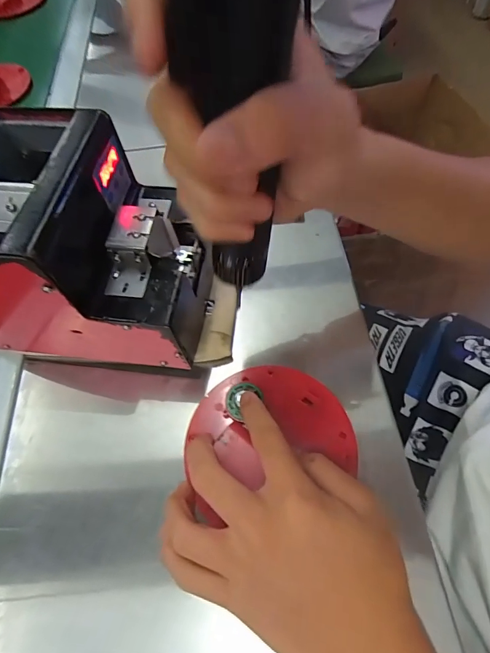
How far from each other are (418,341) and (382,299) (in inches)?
13.16

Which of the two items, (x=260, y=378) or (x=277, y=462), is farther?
(x=260, y=378)

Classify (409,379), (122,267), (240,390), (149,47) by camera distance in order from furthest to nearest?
(409,379) > (240,390) > (122,267) > (149,47)

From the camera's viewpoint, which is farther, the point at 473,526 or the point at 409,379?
the point at 409,379

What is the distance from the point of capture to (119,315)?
248 mm

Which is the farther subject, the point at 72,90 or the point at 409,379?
the point at 72,90

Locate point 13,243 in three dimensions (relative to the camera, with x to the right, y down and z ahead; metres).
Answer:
(-0.119, -0.043, 0.194)

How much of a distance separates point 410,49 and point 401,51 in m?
0.09

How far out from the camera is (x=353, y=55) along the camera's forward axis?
2.801ft

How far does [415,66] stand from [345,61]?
98.2cm

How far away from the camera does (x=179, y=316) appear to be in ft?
1.03

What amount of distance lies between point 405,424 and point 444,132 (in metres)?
0.73

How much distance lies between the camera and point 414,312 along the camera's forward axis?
798 millimetres

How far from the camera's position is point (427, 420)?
17.20 inches

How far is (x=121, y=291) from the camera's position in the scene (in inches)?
10.00

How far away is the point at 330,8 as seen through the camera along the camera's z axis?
76.1 centimetres

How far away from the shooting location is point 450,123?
83.3 cm

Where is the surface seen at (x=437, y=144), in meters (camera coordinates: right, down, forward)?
(0.443, -0.420, 0.850)

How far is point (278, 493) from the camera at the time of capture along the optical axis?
21.9 centimetres

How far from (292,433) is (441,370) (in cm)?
26.5

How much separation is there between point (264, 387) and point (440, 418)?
244 millimetres

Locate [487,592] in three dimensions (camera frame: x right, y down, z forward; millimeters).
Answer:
(182, 198, 300)

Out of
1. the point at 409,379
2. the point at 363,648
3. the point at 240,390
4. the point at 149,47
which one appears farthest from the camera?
the point at 409,379
